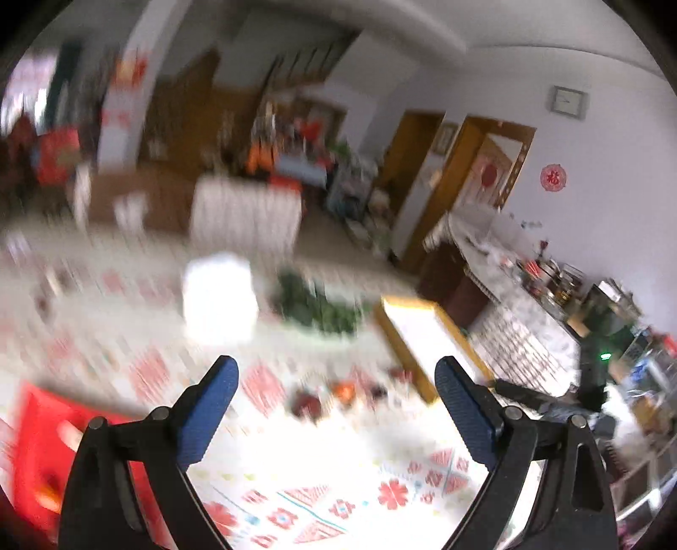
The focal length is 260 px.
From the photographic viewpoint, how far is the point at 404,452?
33.9 cm

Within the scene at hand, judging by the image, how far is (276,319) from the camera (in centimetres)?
50.3

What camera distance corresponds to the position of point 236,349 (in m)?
0.403

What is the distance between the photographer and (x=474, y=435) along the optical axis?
70 mm

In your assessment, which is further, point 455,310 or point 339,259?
point 339,259

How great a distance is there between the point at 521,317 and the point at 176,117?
4185 mm

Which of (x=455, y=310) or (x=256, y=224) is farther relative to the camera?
(x=455, y=310)

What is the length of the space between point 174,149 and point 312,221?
2.136 metres

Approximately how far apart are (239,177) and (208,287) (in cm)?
229.8

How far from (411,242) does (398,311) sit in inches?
94.07

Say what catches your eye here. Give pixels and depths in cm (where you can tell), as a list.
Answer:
- cluttered sideboard [550, 288]: 122.1 cm
- white container [220, 296]: 41.5 cm
- wood-framed white tray [427, 334]: 65.5 cm
- red crate [38, 449]

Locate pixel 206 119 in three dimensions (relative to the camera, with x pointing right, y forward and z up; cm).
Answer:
(-178.5, 269.1, 226.3)

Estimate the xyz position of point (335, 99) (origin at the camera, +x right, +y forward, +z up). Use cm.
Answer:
(-2.4, 367.5, 322.3)

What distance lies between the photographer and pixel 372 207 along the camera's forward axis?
363.4 centimetres

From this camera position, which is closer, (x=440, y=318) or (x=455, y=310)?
(x=440, y=318)

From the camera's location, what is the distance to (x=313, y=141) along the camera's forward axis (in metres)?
2.729

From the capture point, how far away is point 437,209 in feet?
8.694

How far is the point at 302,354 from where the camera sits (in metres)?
0.452
